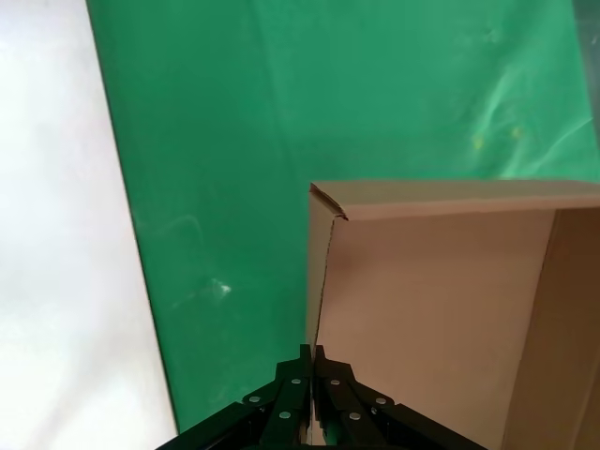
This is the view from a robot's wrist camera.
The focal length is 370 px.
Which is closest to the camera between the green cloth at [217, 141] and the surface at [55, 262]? surface at [55, 262]
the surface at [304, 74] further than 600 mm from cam No.
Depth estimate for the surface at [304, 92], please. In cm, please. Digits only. 29.3
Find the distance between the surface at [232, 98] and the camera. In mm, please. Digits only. 272
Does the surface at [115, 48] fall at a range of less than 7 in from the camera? No.
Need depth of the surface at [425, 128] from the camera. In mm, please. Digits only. 331
